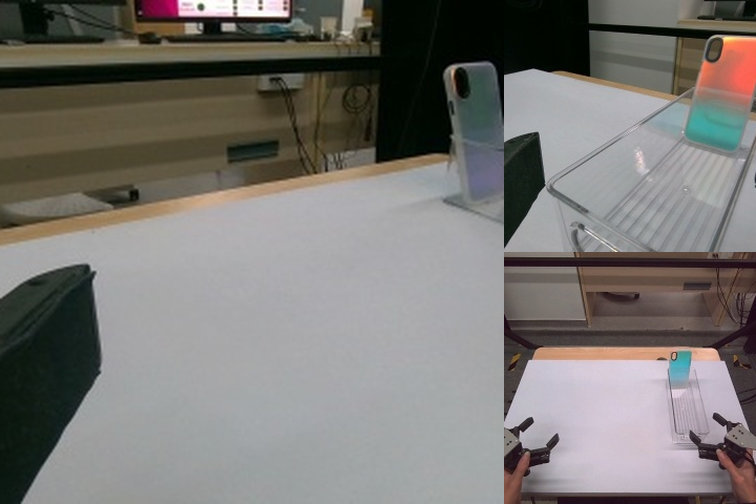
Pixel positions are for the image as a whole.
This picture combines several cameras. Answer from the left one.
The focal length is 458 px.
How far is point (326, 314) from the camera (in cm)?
30.8
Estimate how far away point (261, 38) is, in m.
1.723
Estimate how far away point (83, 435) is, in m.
0.215
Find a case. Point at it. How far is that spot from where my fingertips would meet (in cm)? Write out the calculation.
Where the fingertips would meet: pixel (306, 281), depth: about 11.4 cm
Case: pixel (479, 131), depth: about 48.0 cm
Forward = object depth - fingertip depth = 48.0 - 11.4 = 36.6 cm
Right of the fingertips: about 21.5 cm
Down from the fingertips: about -13.5 cm
Total distance = sqrt(forward^2 + right^2 + down^2) = sqrt(36.6^2 + 21.5^2 + (-13.5)^2) = 44.5 cm
